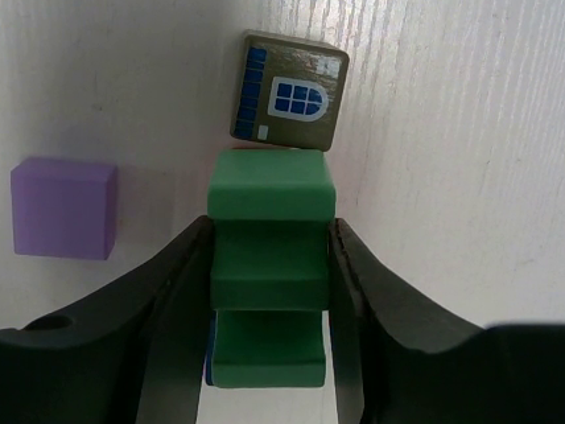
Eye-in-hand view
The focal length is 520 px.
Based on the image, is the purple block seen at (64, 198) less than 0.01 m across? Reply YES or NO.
NO

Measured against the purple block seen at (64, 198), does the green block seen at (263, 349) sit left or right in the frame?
right

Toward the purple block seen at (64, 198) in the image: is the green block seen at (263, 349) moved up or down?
up

